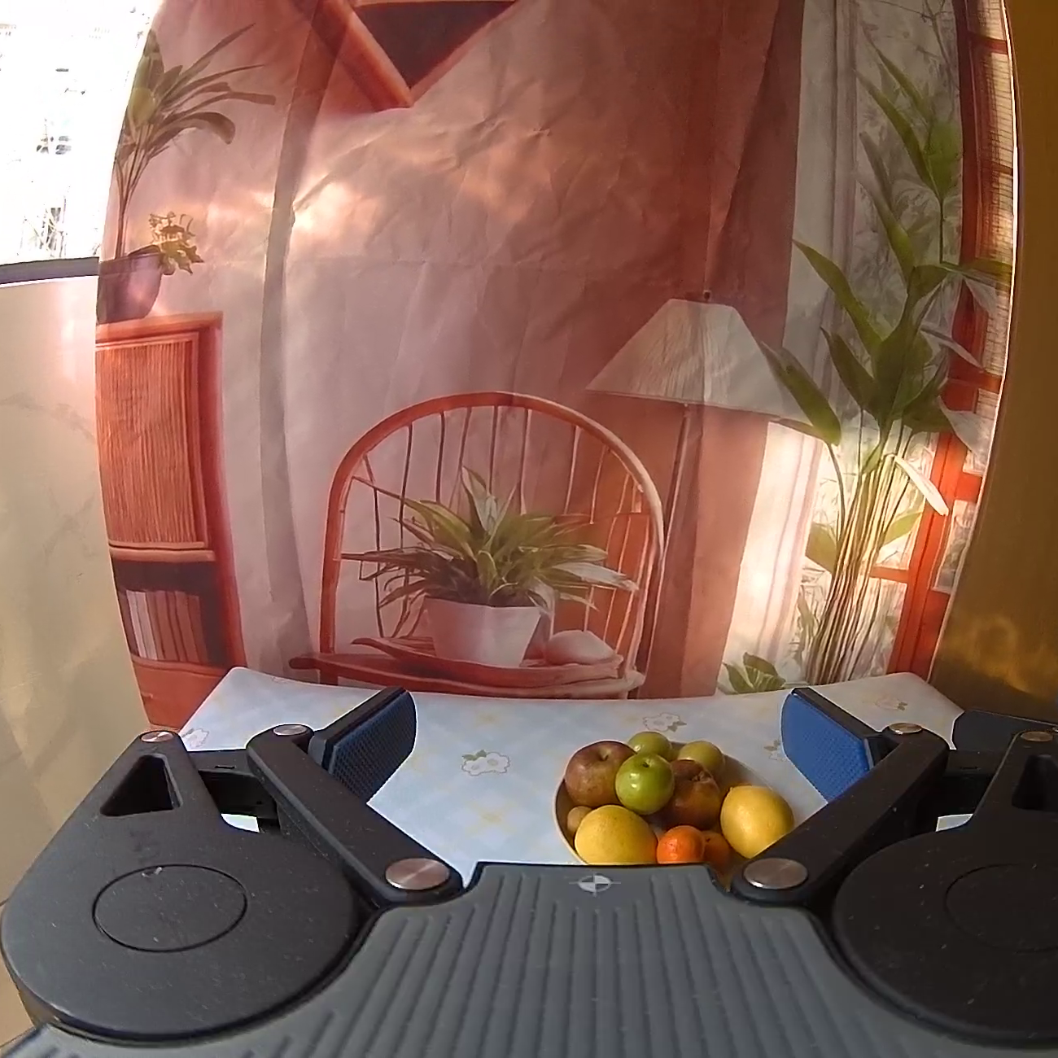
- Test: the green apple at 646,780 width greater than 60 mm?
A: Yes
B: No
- B
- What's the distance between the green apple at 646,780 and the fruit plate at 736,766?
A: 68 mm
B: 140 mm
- B
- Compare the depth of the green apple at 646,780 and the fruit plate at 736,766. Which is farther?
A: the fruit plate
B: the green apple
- A
